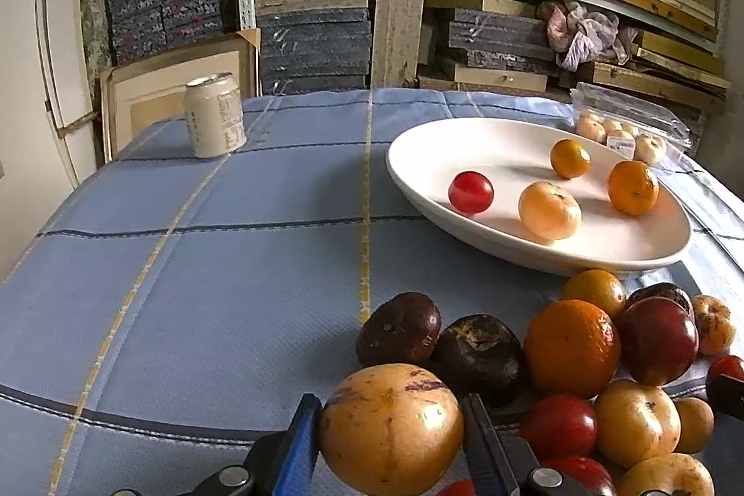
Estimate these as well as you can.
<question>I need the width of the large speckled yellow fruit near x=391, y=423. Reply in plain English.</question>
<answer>4.1 cm or so.</answer>
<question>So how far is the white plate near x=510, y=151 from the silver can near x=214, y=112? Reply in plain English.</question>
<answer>About 31.3 cm apart.</answer>
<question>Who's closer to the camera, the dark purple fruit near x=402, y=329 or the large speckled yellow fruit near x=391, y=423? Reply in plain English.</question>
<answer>I'd say the large speckled yellow fruit.</answer>
